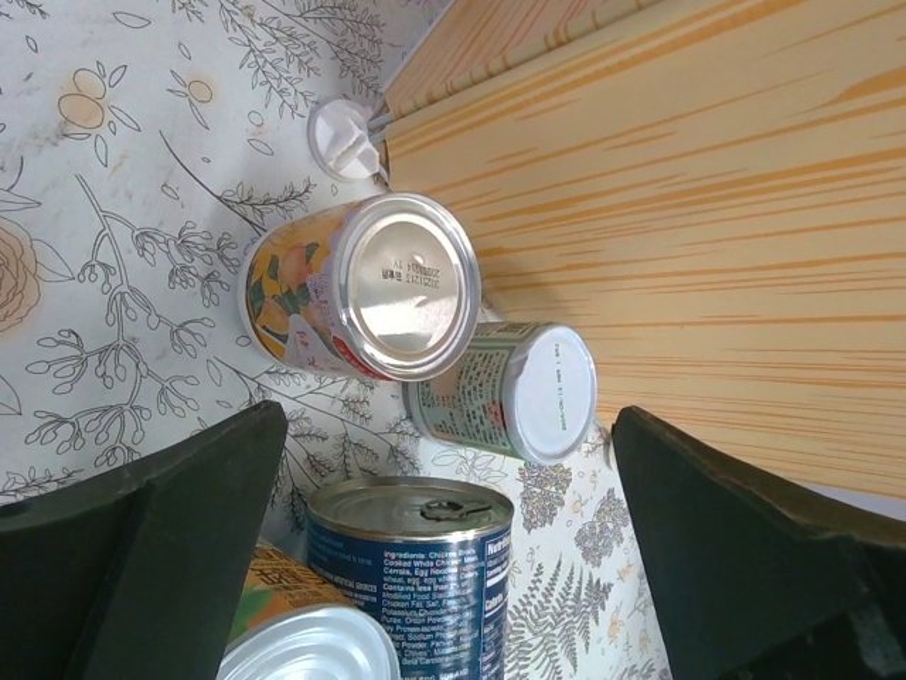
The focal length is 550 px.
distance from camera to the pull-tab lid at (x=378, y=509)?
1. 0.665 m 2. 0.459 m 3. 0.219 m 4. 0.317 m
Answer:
3.
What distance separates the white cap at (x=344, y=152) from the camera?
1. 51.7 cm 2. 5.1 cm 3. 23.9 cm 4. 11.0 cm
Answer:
3.
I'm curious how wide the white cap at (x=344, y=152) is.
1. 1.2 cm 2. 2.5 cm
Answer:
2.
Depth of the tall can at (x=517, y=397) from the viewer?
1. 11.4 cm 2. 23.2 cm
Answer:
2.
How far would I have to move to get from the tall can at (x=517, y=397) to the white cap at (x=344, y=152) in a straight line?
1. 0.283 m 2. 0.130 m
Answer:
2.
